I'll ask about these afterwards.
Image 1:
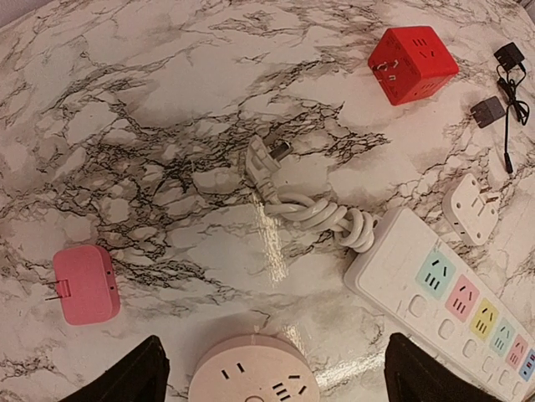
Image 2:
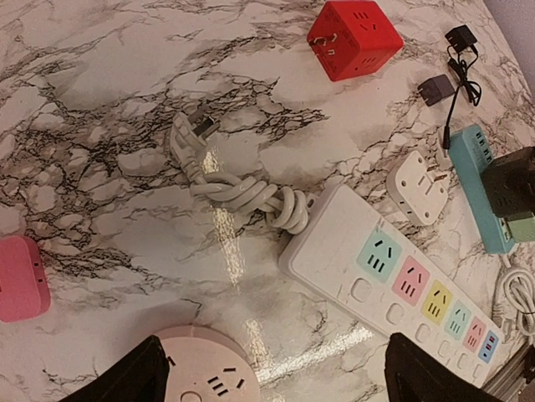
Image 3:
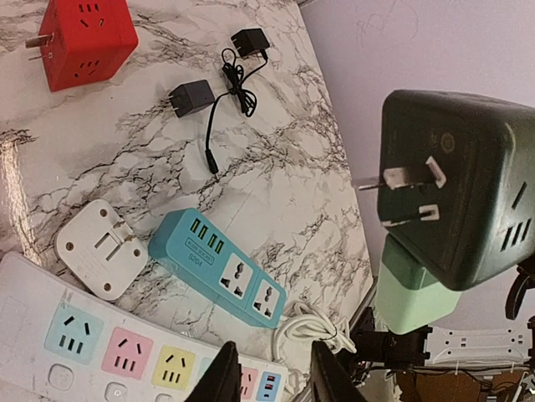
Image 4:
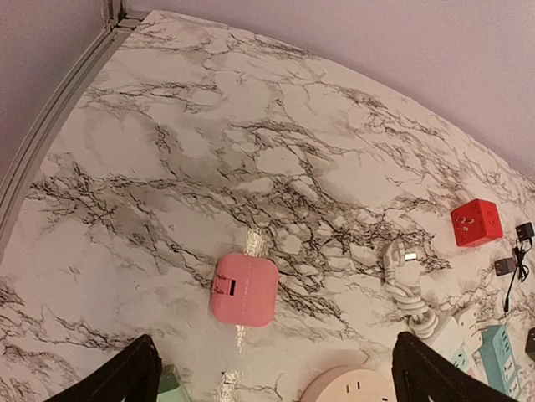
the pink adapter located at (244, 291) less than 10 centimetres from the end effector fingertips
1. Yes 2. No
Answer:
2
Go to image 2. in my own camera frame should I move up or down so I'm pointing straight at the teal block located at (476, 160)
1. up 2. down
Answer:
1
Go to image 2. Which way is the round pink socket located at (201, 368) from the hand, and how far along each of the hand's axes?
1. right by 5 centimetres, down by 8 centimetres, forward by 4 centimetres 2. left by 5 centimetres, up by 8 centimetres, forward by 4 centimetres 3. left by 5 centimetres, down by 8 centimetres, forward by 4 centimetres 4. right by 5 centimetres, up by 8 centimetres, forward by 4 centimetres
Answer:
3
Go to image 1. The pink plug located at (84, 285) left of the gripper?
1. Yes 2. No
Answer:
1
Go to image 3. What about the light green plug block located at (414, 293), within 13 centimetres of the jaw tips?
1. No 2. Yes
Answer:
2
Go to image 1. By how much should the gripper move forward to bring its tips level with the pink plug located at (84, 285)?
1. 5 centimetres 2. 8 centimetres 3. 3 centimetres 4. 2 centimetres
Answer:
2
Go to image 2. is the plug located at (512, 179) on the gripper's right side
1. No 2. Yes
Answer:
2
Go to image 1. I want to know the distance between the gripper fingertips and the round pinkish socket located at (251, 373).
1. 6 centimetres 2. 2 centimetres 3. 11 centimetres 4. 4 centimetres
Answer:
3
